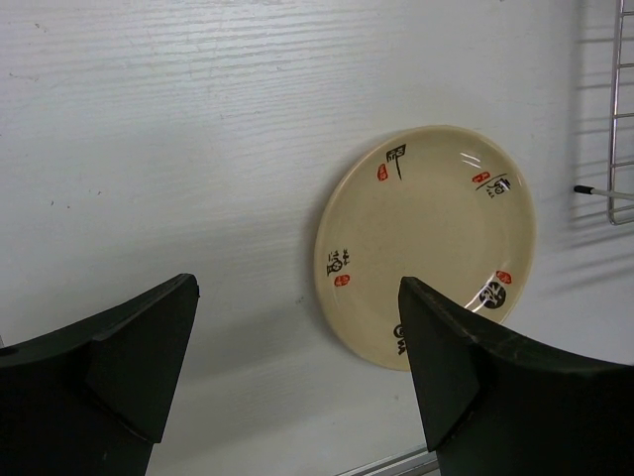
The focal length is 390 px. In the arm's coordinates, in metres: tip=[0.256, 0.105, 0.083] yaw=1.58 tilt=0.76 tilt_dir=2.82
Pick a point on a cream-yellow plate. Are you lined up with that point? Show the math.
Cream-yellow plate: pixel (434, 207)
Going straight down, the gripper lands at: (261, 248)
Error right in the picture ≈ 0.108 m
Error up in the picture ≈ 0.021 m
Picture right, in the arm's axes = (cos(yaw), sin(yaw)) = (cos(1.58), sin(1.58)) = (-0.009, 1.000)
Picture up, in the arm's axes = (-sin(yaw), cos(yaw)) = (-1.000, -0.009)
Move = error right × picture right + error up × picture up = 0.108 × (-0.009, 1.000) + 0.021 × (-1.000, -0.009) = (-0.022, 0.108) m
New position = tip + move = (0.256, 0.105) + (-0.022, 0.108) = (0.234, 0.213) m
Length of the move = √((-0.022)² + 0.108²) = 0.110 m
Lined up (within 0.02 m)? 0.110 ≥ 0.02, so no
